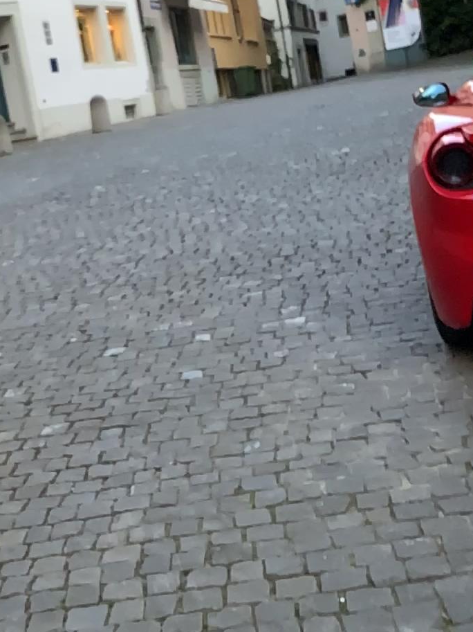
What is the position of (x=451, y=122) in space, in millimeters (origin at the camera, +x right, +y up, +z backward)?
(770, 691, -3996)

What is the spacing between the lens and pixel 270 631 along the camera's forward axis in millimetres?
2648

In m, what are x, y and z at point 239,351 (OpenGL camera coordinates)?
(0.01, -0.15, -4.85)

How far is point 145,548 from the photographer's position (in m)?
3.17

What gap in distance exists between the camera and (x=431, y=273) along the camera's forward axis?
4.10 metres

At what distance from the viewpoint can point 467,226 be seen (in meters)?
3.78

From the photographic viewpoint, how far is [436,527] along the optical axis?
300 cm

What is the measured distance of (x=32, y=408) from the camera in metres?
4.66

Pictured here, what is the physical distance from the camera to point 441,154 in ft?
13.0

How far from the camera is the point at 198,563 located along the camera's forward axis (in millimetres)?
3032

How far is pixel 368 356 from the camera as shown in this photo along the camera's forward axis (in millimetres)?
4479
